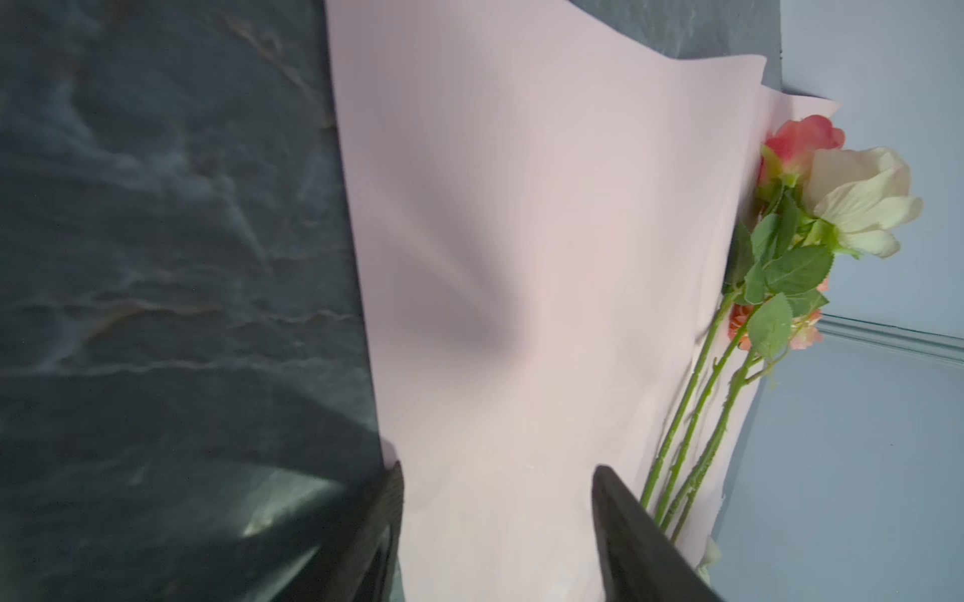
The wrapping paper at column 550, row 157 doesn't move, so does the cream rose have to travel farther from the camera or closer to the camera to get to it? Closer
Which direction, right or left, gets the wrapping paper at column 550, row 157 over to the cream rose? Right
